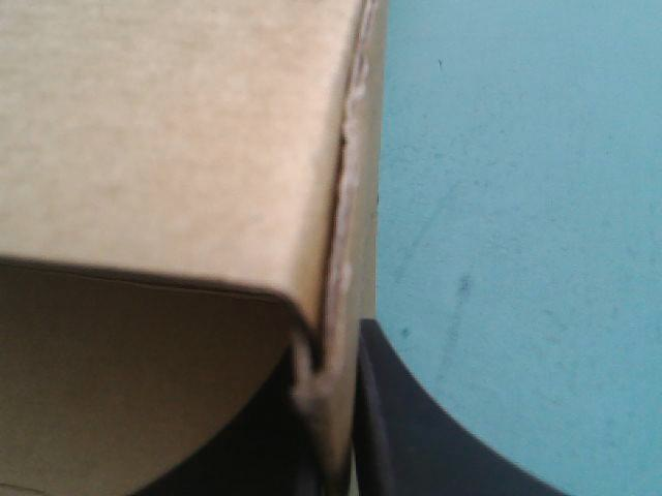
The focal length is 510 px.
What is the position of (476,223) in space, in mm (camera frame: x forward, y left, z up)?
(262, -75, 0)

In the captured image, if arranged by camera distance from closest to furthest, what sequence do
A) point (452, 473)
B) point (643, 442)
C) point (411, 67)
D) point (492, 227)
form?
point (452, 473) < point (643, 442) < point (492, 227) < point (411, 67)

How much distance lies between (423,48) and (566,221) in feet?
0.453

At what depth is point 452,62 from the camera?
313 millimetres

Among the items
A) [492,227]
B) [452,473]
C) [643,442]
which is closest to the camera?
[452,473]

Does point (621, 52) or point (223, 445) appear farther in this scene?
point (621, 52)

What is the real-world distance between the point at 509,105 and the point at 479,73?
0.029m

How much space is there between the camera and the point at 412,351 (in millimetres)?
235

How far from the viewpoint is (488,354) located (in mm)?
232

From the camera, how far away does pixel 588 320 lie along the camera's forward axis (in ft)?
0.773

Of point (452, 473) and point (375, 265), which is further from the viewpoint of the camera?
point (375, 265)

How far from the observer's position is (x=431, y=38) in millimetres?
323

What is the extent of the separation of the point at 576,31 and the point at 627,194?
4.54 inches

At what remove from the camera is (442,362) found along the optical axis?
0.761 ft

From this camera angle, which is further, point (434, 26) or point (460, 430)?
point (434, 26)

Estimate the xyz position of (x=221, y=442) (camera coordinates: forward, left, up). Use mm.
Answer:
(72, 15, -31)

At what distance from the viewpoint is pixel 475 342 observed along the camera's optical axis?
0.235 m

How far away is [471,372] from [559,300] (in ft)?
0.181

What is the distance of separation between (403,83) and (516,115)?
0.068 meters

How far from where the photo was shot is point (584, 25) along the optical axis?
31.7 cm

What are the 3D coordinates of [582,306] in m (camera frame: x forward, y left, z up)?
(0.239, -0.117, -0.038)

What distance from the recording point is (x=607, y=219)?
25.8cm

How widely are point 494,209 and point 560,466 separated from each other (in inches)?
4.73
